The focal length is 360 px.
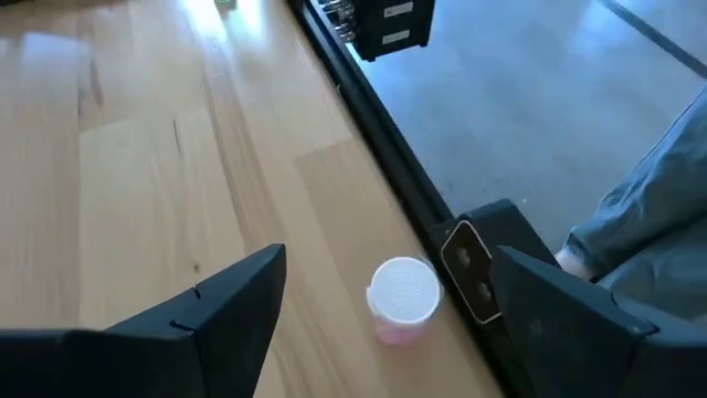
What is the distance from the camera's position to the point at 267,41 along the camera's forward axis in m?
0.321

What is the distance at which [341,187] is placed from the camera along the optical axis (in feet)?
0.781

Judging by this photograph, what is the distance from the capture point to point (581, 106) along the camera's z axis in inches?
53.69

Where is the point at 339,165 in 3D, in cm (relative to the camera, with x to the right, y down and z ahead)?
(-1.2, -2.5, 24.8)

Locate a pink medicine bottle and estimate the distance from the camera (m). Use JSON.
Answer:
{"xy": [403, 299], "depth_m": 0.135}

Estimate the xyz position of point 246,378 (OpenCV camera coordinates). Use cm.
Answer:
(-2.5, 4.0, 8.0)

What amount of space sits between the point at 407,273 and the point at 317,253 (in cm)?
8.4

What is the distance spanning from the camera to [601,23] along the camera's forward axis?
1638 millimetres

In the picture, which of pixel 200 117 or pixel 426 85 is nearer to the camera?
pixel 200 117

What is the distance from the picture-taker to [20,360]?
35 mm

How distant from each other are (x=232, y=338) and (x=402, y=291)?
0.077 meters

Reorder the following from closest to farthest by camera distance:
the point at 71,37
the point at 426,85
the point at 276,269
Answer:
the point at 276,269 → the point at 71,37 → the point at 426,85

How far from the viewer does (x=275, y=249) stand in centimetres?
10.1

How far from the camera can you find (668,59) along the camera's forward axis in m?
1.499

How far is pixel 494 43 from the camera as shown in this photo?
157.3cm

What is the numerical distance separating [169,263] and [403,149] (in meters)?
0.166

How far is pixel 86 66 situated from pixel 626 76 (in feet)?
5.915

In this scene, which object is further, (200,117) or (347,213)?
(200,117)
